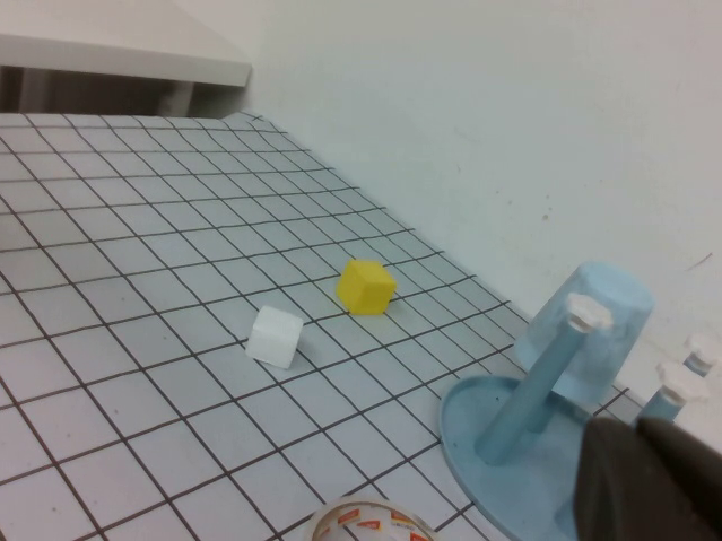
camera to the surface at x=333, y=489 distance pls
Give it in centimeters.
37.9 cm

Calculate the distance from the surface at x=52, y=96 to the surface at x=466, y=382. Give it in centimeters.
59.8 cm

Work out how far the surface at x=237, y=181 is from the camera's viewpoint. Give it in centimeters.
64.8 cm

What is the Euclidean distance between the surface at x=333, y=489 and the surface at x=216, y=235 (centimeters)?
25.2 cm

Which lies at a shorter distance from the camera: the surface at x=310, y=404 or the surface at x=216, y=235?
The surface at x=310, y=404

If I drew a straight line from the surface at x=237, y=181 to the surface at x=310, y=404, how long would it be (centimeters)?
29.1 cm

